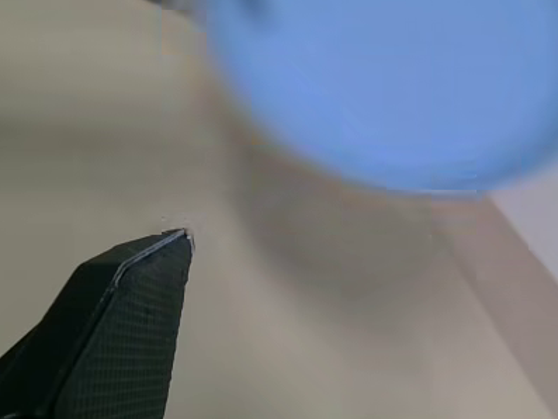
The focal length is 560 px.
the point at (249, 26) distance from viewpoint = 254 mm
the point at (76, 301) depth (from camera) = 71 mm
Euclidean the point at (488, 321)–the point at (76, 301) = 462 mm
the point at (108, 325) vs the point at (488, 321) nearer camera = the point at (108, 325)
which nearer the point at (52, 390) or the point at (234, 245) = the point at (52, 390)
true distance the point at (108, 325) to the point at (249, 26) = 209 mm
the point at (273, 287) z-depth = 360 mm
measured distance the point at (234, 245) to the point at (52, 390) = 310 mm
